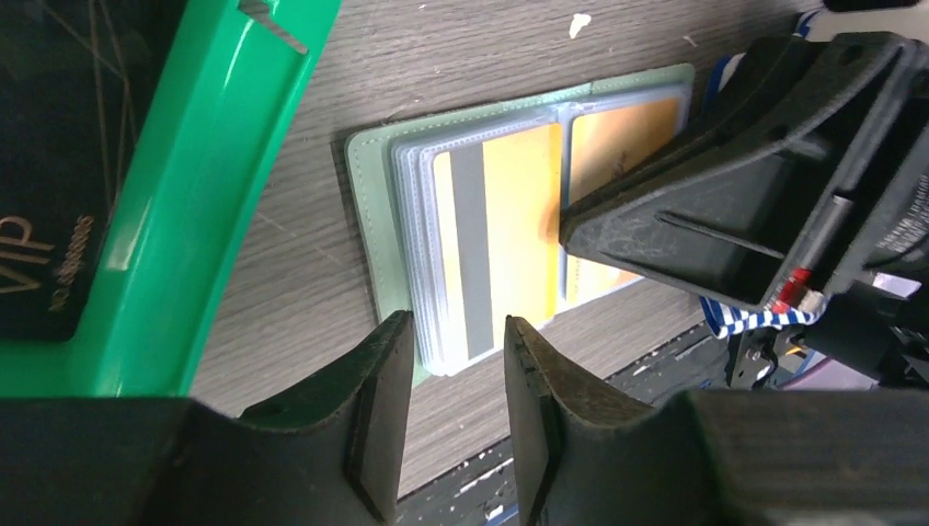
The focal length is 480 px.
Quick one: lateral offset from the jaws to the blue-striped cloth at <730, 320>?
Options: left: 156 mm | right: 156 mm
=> right: 156 mm
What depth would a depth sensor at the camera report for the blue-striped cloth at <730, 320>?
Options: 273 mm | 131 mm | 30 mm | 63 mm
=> 273 mm
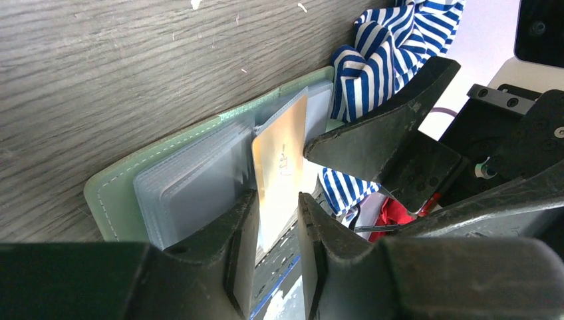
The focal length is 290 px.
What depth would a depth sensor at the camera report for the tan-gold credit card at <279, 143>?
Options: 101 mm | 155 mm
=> 155 mm
